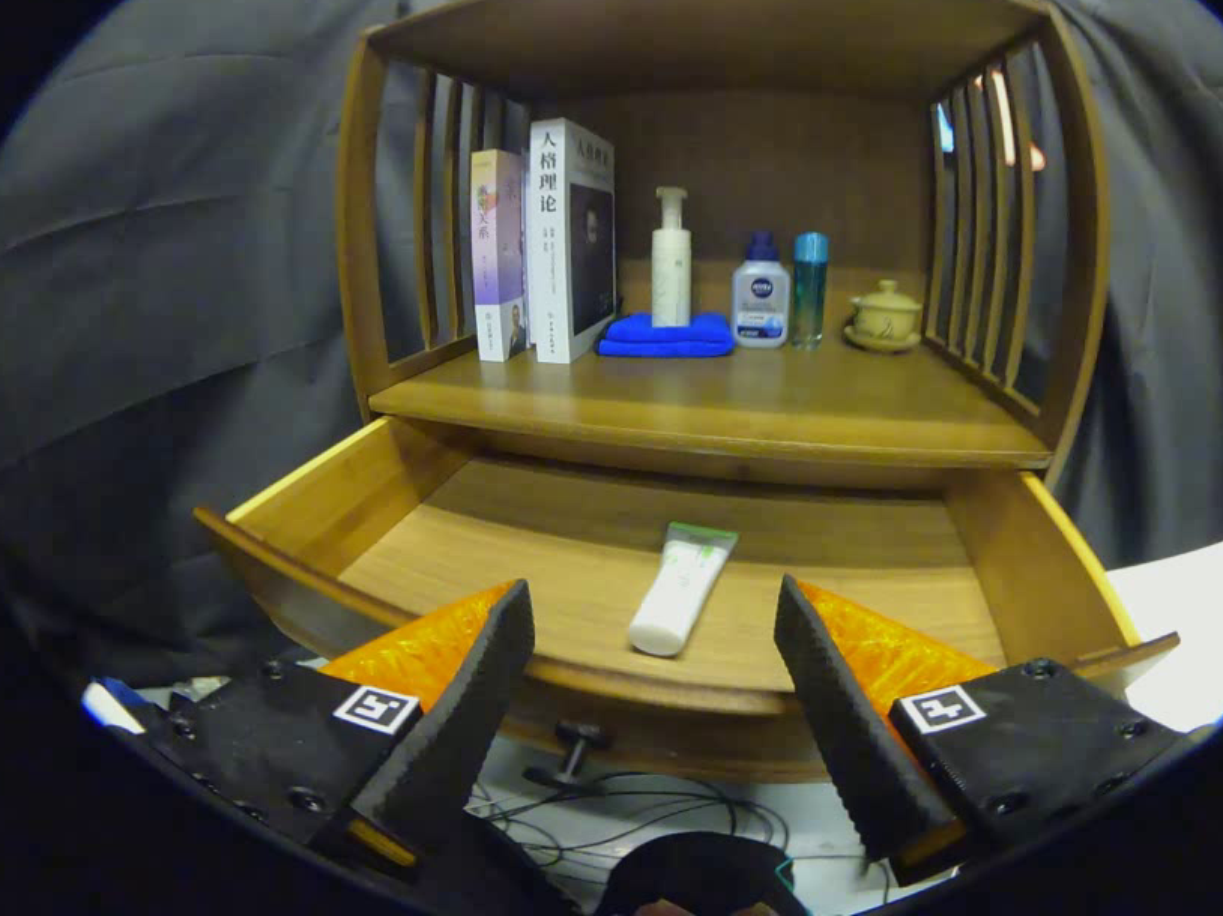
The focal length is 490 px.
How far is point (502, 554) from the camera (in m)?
0.336
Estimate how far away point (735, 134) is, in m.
0.539
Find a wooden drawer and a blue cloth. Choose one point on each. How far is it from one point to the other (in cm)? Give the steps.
Wooden drawer: pixel (416, 515), depth ≈ 37.4 cm
Blue cloth: pixel (636, 340), depth ≈ 48.3 cm
Gap across the image ≈ 25.9 cm
Depth gap = 48.3 - 37.4 = 10.9 cm
Total distance = √(gap across the image² + depth gap²) = √(25.9² + 10.9²) = 28.1 cm
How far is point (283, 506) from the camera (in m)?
0.242
